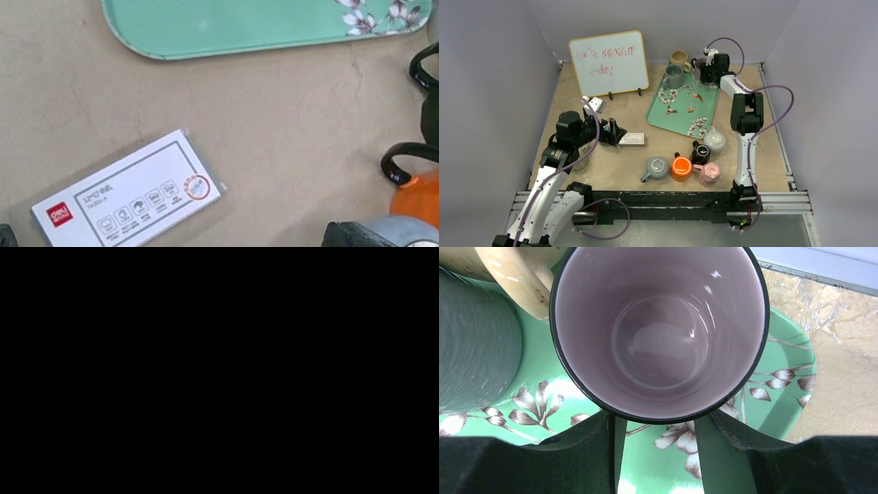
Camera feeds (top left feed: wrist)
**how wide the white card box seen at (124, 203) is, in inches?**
2.2 in

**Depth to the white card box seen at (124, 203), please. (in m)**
0.327 m

